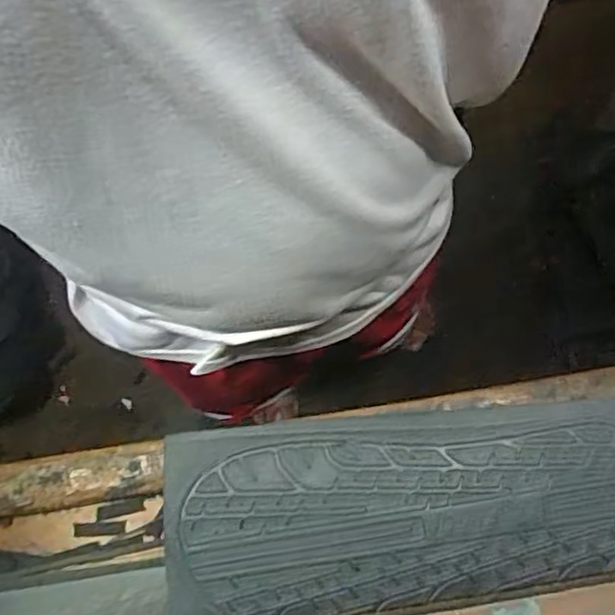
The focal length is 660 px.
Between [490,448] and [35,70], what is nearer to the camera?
[35,70]

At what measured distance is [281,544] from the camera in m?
0.41

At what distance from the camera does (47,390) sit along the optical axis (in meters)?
1.44

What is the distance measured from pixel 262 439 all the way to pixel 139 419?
1.07m

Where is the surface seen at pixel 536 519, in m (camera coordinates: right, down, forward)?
(0.146, 0.135, 0.401)

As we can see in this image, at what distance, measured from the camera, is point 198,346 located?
0.54 metres

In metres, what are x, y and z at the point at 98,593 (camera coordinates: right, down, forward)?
(-0.137, 0.189, 0.433)

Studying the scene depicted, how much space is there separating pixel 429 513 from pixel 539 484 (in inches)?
2.88

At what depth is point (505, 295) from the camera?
1.49m

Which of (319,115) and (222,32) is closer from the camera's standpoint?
(222,32)

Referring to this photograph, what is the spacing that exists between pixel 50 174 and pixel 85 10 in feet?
0.28

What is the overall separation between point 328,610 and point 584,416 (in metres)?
0.21

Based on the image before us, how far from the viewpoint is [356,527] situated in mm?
405

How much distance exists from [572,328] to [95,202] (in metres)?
1.33

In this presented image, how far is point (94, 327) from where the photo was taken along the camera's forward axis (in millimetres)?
545

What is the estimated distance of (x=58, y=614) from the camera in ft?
1.40

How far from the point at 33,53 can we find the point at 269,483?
0.894 ft

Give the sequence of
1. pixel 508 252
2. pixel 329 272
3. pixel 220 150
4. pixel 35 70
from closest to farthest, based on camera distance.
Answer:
pixel 35 70 → pixel 220 150 → pixel 329 272 → pixel 508 252

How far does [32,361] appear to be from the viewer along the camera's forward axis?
144.7 cm

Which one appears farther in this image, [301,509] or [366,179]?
[301,509]

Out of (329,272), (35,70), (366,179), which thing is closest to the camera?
(35,70)

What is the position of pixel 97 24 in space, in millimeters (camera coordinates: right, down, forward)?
(-67, -91, 227)

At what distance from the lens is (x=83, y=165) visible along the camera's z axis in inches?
11.26
